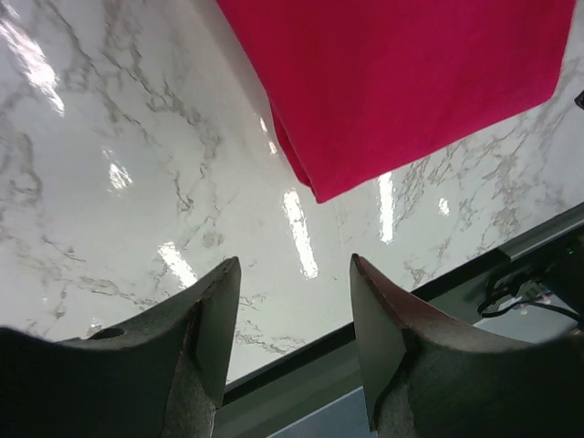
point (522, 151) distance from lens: 28.2 cm
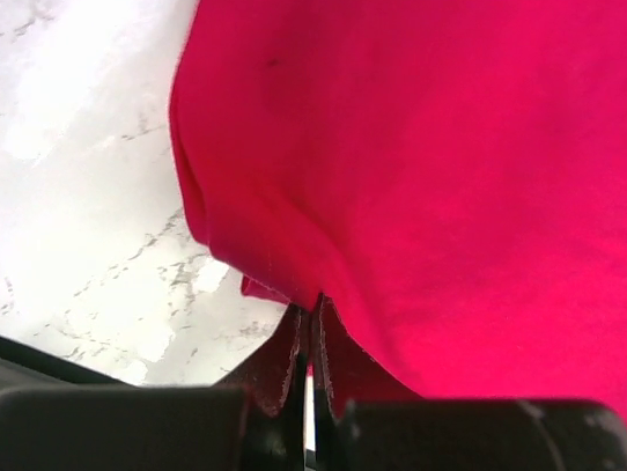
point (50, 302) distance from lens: 16.0 cm
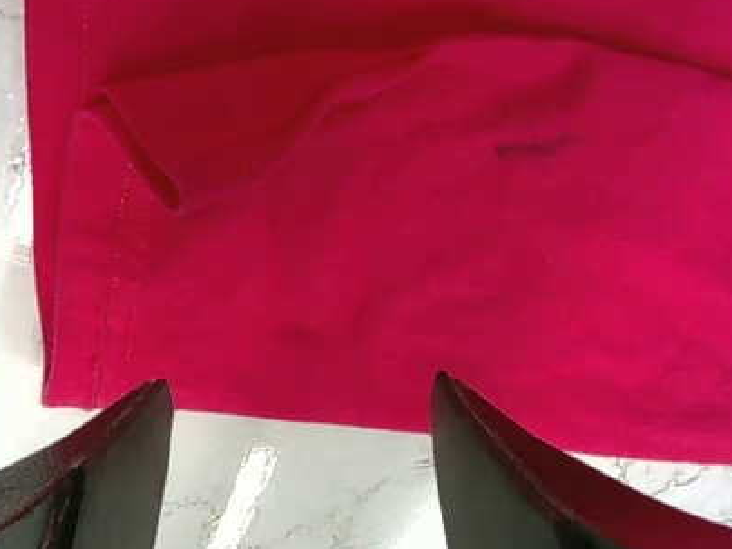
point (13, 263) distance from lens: 18.7 cm
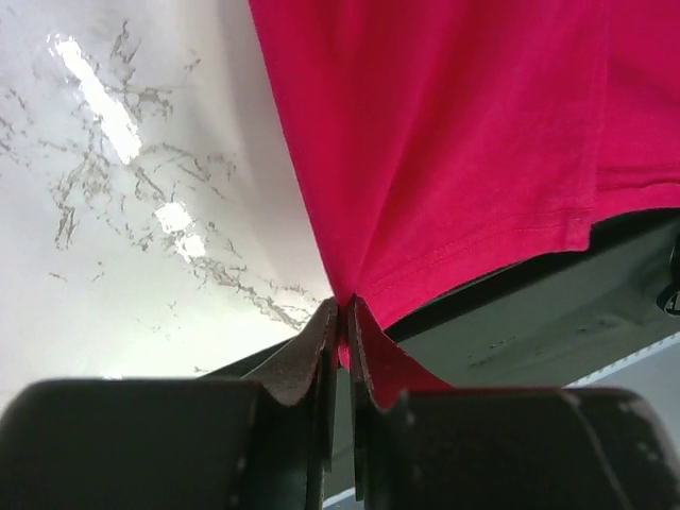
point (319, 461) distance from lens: 8.4 cm
